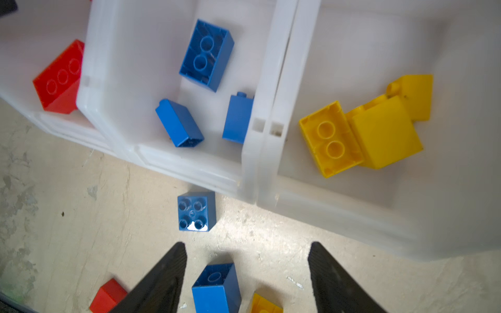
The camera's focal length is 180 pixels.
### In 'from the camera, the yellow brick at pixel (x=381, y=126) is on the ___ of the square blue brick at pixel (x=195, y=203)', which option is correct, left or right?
right

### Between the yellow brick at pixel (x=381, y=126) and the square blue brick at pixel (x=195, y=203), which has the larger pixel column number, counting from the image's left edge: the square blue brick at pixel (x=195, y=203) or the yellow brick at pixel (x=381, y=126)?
the yellow brick

